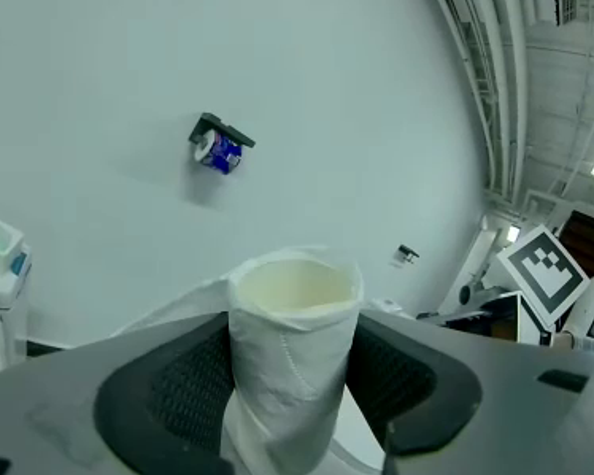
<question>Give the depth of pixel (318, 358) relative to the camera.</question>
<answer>Approx. 7.8cm.</answer>
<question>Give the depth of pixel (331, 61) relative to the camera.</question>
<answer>Approx. 81.8cm.</answer>
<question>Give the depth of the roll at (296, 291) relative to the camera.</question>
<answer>Approx. 9.9cm.</answer>
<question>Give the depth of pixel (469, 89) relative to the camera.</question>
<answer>Approx. 177.5cm.</answer>
